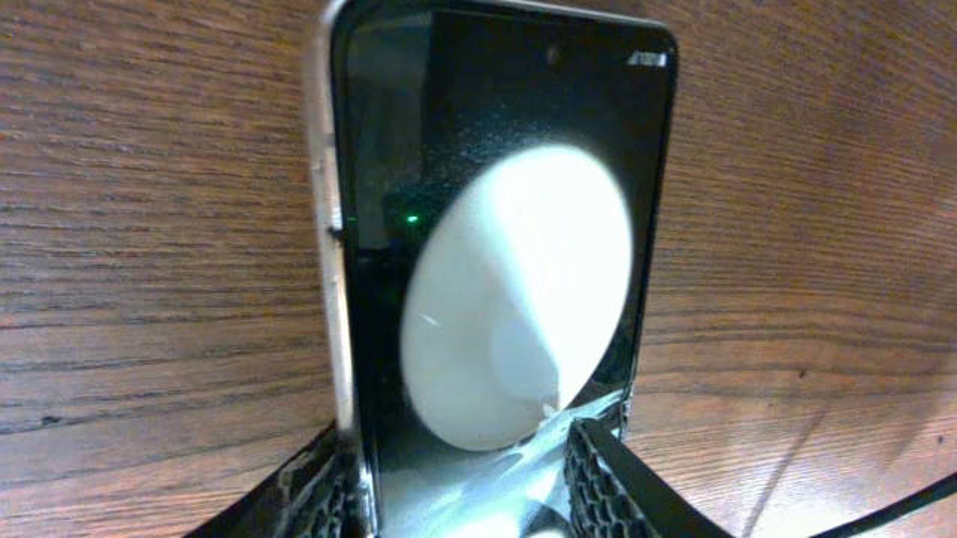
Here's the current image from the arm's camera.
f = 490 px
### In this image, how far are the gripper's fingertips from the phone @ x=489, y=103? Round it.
about 6 cm

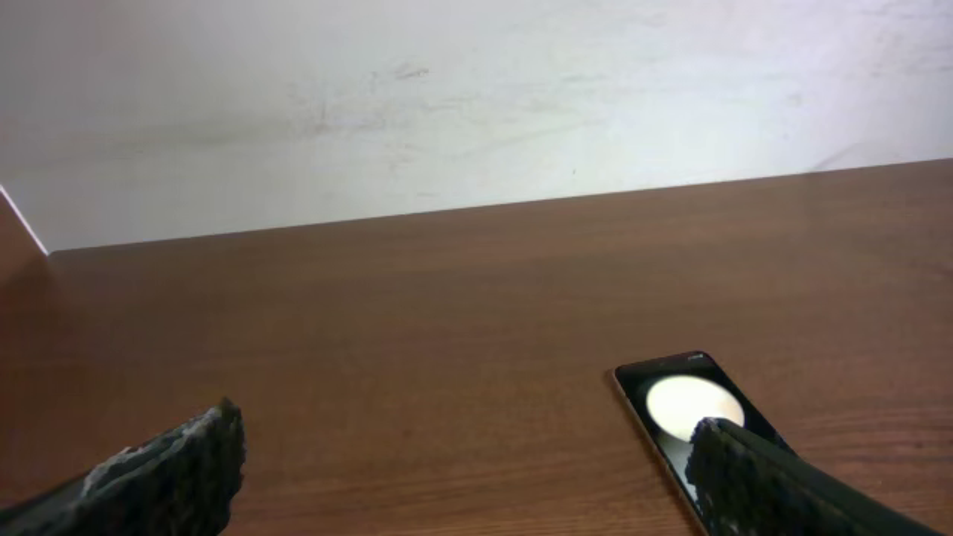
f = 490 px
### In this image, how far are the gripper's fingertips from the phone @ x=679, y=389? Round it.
about 27 cm

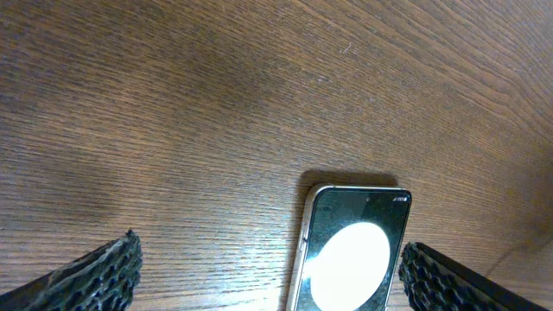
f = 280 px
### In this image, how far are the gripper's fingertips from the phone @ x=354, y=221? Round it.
about 7 cm

